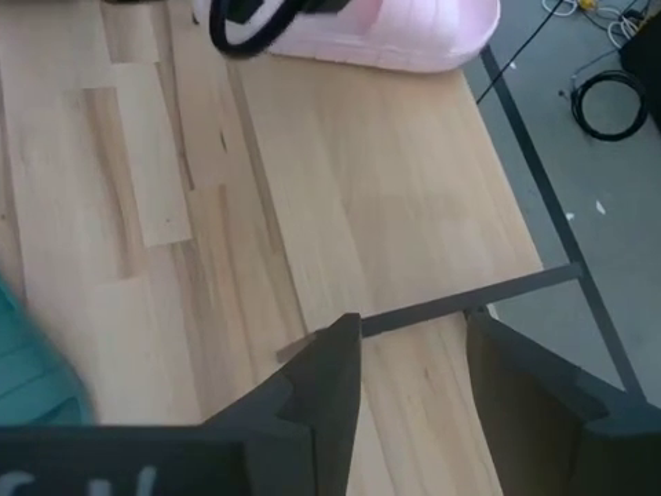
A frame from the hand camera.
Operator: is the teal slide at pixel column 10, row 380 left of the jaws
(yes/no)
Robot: yes
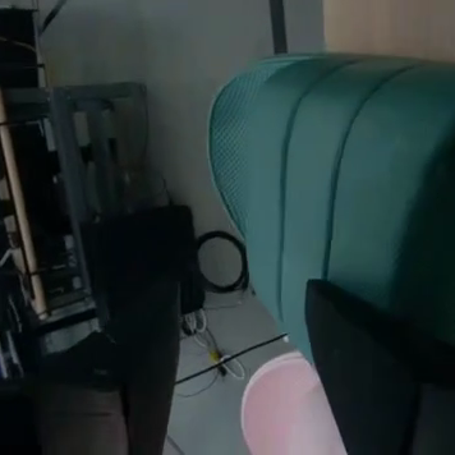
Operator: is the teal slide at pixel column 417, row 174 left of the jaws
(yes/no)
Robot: no
